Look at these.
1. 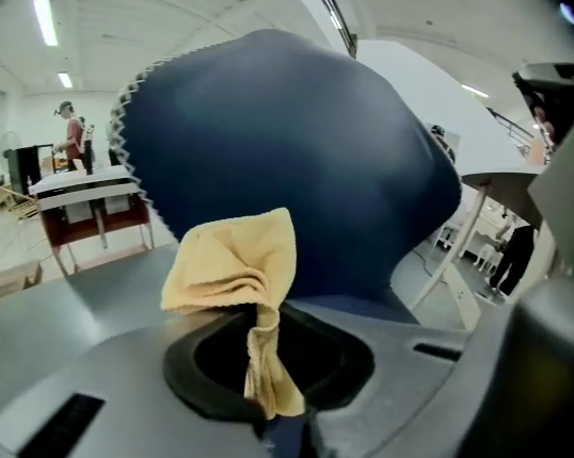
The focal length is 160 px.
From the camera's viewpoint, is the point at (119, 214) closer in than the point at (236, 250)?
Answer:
no
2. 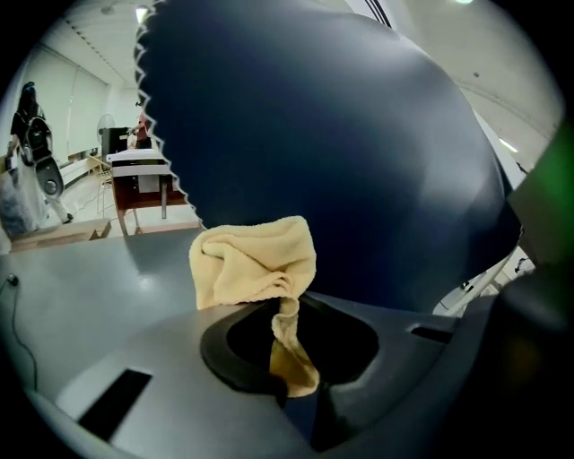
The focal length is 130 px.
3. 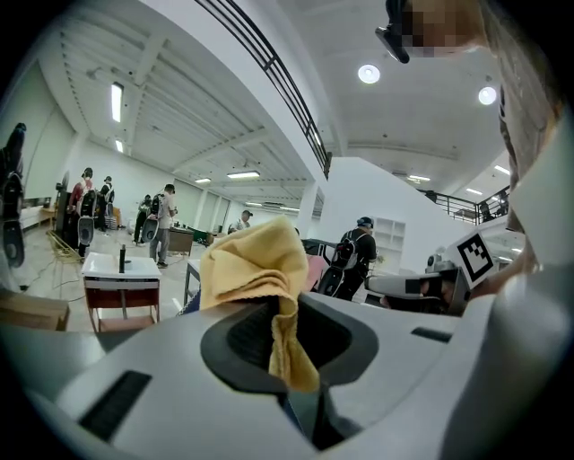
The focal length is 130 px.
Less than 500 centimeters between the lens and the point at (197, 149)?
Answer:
yes
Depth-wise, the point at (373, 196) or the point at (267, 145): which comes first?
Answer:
point at (267, 145)
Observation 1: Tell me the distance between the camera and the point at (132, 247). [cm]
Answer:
96.7
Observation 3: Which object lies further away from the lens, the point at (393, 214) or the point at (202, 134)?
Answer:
point at (393, 214)
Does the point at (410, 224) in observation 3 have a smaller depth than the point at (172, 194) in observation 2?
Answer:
no
